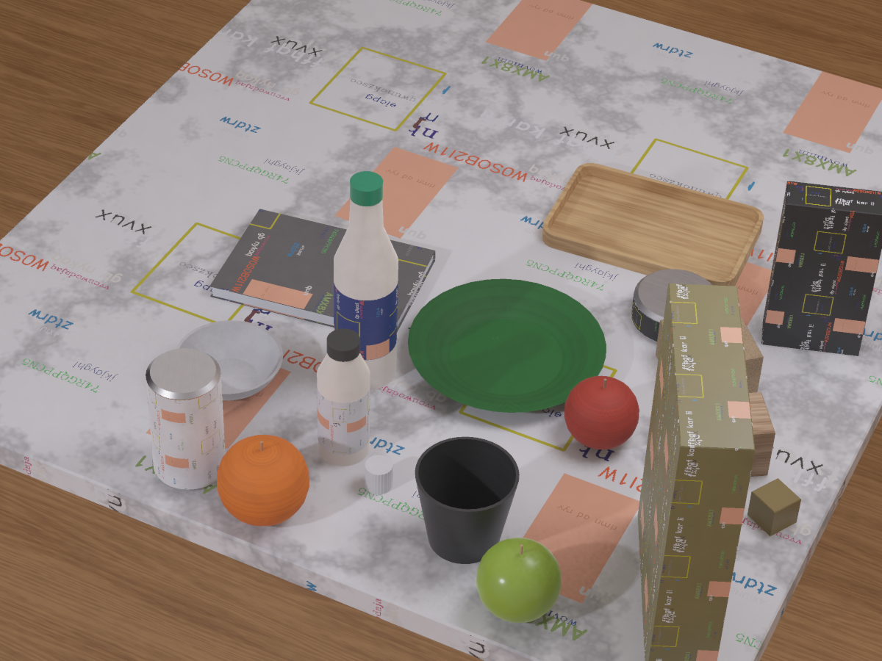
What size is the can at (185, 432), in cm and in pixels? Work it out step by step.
Physical span ≈ 13.2 cm
Endpoints: (181, 348), (189, 489)
Apparent span = sqrt((189 - 181)^2 + (489 - 348)^2) = 141 px
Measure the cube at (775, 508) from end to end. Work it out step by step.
Physical span ≈ 4.6 cm
Endpoints: (755, 489), (792, 524)
Apparent span = sqrt((792 - 755)^2 + (524 - 489)^2) = 51 px
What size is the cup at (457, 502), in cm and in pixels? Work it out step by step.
Physical span ≈ 11.0 cm
Endpoints: (440, 557), (478, 438)
Apparent span = sqrt((478 - 440)^2 + (557 - 438)^2) = 125 px
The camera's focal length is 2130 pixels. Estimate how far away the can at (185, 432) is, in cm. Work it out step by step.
Depth = focal length * physical span / apparent span = 2130 * 13.2 / 141 = 199.4 cm
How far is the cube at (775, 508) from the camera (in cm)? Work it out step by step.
Depth = focal length * physical span / apparent span = 2130 * 4.6 / 51 = 192.1 cm
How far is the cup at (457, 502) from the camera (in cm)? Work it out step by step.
Depth = focal length * physical span / apparent span = 2130 * 11.0 / 125 = 187.4 cm
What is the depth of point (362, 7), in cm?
253.4
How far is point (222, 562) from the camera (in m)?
2.846
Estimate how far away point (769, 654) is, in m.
2.757
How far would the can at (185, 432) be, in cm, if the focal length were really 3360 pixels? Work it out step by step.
Depth = focal length * physical span / apparent span = 3360 * 13.2 / 141 = 314.6 cm
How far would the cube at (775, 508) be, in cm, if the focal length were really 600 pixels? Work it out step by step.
Depth = focal length * physical span / apparent span = 600 * 4.6 / 51 = 54.1 cm
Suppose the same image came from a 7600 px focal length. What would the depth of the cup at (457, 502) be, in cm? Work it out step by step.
Depth = focal length * physical span / apparent span = 7600 * 11.0 / 125 = 668.8 cm
